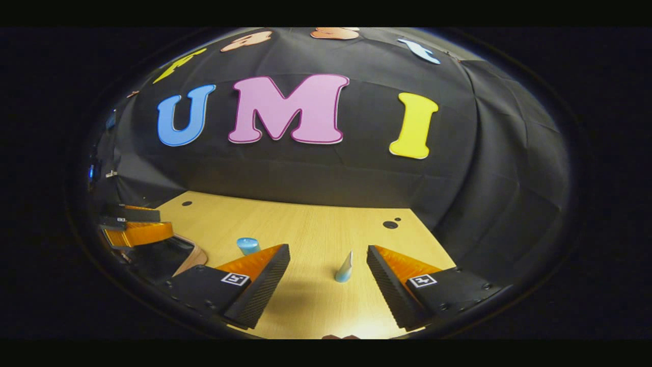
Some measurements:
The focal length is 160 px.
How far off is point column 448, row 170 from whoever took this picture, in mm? About 521 millimetres.
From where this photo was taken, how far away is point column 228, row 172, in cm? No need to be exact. Around 51 centimetres.
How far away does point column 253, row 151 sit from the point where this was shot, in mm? I'd say 466 millimetres.
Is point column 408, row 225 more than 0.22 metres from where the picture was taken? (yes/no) Yes.
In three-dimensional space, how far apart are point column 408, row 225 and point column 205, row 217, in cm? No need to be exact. Best guess: 80 centimetres.
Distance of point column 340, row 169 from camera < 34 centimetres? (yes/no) No.
